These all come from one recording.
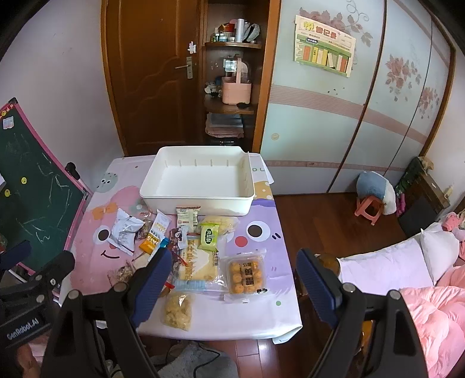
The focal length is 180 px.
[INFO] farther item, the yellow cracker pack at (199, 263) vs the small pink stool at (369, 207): The small pink stool.
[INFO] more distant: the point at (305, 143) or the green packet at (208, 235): The point at (305, 143).
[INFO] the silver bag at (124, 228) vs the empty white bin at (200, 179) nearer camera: The silver bag.
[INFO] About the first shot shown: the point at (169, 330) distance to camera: 0.289 m.
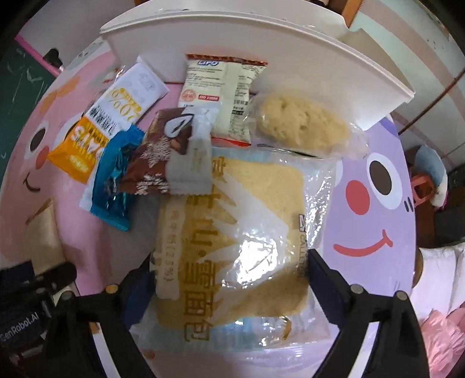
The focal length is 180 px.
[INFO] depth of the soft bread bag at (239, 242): 0.095 m.
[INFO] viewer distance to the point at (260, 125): 0.123 m.
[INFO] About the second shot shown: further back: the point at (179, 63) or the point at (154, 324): The point at (179, 63).
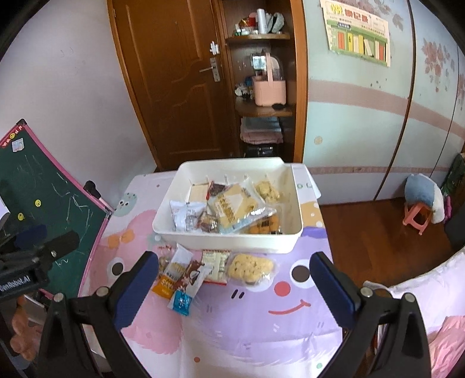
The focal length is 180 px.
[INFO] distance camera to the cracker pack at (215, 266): 0.360 m.
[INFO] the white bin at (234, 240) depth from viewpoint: 0.344 m.
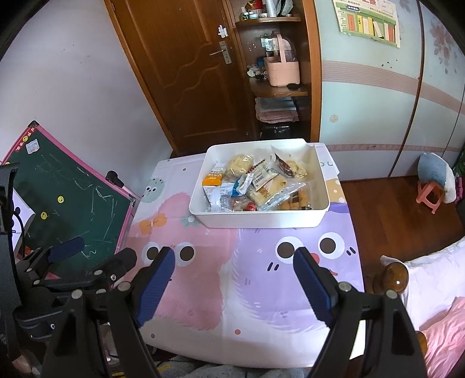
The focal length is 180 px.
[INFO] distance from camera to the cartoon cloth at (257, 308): 0.318 m.
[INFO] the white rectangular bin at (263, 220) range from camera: 0.396 m.
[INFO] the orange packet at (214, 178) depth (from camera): 0.491 m.
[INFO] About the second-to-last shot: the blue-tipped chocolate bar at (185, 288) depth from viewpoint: 0.310 m.
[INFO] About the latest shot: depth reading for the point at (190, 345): 0.282 m.
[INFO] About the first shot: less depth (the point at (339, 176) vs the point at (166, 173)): The point at (166, 173).
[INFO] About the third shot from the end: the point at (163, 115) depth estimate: 0.113 m.
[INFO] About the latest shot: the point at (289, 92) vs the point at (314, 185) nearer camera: The point at (314, 185).
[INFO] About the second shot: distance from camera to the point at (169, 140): 0.102 m.
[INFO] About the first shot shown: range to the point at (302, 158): 1.270 m.
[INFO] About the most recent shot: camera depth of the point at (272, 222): 0.400 m.
